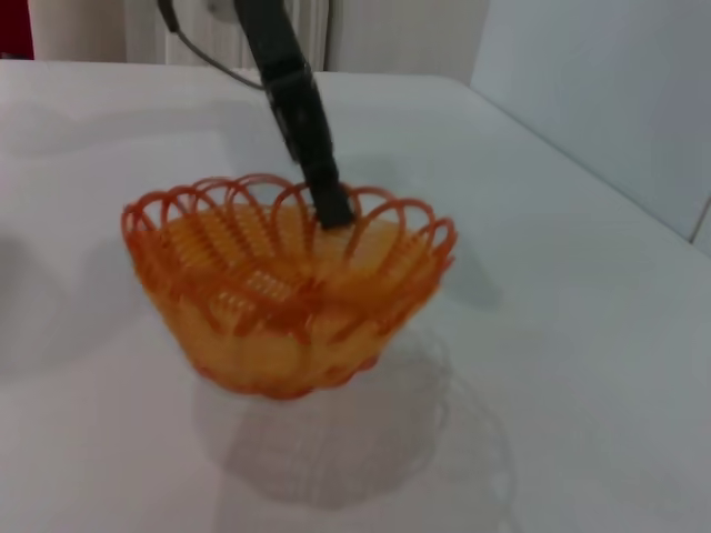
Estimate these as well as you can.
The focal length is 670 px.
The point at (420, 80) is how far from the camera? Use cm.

86.0

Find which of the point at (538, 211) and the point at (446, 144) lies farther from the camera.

point at (446, 144)

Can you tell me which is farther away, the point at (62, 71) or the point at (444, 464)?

point at (62, 71)

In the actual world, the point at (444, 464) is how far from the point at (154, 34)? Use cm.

155.5

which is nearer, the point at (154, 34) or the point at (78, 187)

point at (78, 187)

